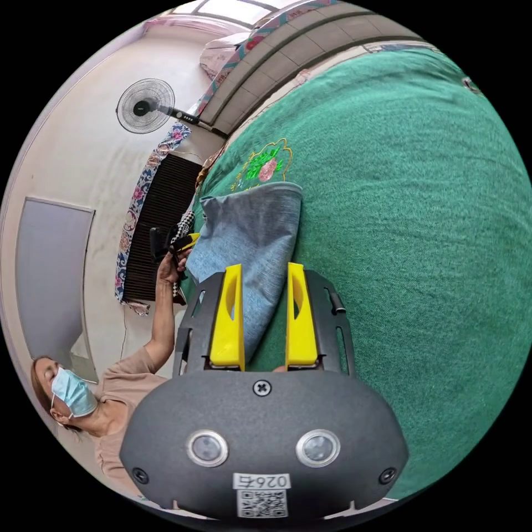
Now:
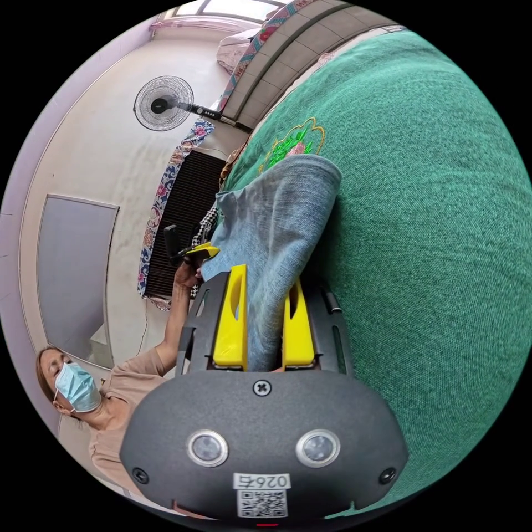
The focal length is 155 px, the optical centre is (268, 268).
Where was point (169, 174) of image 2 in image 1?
[145, 177]
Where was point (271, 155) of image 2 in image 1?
[248, 166]
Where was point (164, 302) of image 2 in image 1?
[142, 307]
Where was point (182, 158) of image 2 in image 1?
[159, 162]
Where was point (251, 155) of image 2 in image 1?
[228, 163]
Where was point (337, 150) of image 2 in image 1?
[299, 169]
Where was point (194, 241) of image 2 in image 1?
[173, 242]
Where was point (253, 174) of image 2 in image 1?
[231, 181]
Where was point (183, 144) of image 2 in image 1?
[160, 147]
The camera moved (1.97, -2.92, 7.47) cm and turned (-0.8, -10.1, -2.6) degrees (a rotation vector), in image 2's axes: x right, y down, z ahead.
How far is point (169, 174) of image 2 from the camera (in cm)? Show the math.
In image 1: (145, 177)
Lens distortion: too large to triangulate
Depth by eye ≈ 109.4 cm
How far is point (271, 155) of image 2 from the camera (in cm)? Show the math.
In image 1: (248, 166)
Lens distortion: too large to triangulate
Depth by eye ≈ 34.1 cm
